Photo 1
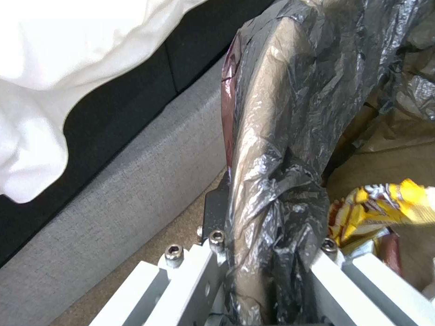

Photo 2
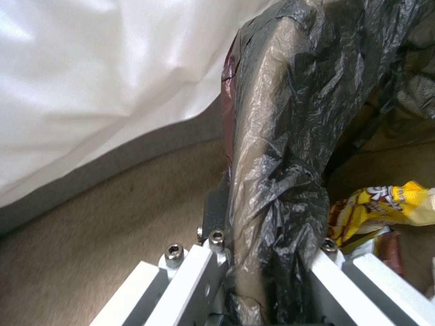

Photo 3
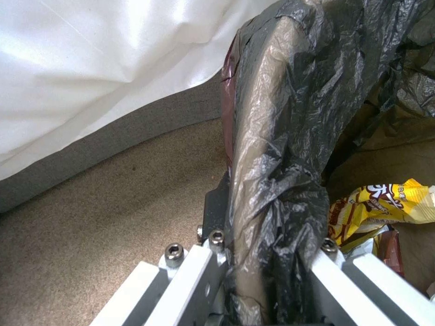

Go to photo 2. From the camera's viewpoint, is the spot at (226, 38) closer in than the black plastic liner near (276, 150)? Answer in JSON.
{"estimate": false}
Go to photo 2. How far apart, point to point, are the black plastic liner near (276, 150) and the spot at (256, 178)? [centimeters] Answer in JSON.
{"estimate_cm": 1.1}
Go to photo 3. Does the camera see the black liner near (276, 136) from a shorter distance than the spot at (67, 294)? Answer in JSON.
{"estimate": true}
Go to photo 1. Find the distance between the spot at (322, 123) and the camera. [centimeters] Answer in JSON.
{"estimate_cm": 11.0}
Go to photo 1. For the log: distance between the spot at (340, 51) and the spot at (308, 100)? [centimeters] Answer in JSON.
{"estimate_cm": 2.4}
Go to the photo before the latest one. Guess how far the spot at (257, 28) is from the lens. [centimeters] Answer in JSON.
{"estimate_cm": 11.6}
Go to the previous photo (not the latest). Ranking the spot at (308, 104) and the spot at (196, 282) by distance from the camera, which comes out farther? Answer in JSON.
{"estimate": "spot at (308, 104)"}
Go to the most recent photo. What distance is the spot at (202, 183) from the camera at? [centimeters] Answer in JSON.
{"estimate_cm": 48.7}
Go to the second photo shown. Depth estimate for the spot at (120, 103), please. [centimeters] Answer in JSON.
{"estimate_cm": 26.3}
